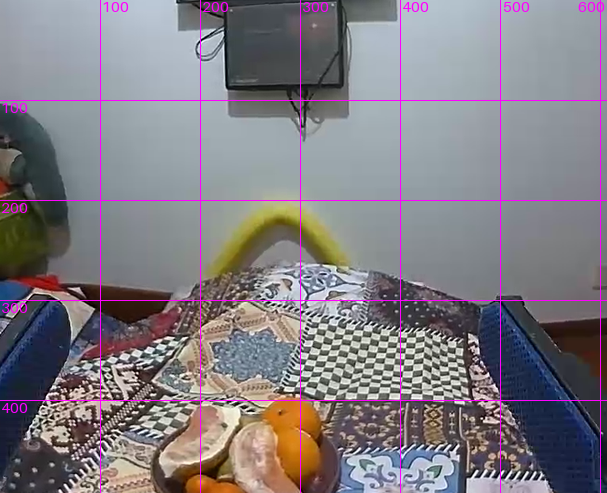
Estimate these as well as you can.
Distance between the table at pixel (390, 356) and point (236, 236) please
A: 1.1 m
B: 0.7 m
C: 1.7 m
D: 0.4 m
A
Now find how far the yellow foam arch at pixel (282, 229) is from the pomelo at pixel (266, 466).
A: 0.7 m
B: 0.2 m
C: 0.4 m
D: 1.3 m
D
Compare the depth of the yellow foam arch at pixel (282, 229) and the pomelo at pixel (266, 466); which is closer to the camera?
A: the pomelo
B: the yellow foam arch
A
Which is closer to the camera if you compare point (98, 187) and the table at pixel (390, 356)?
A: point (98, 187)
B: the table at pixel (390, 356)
B
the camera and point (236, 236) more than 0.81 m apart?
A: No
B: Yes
B
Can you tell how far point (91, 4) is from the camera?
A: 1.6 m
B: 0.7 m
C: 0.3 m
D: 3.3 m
A
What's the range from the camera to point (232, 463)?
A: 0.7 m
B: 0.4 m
B
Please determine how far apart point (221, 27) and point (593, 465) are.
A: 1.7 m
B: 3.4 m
A
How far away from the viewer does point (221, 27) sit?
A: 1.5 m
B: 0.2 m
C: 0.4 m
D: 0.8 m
A
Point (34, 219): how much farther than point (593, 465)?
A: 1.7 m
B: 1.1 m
A
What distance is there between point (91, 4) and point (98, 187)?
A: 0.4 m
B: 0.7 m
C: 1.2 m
B
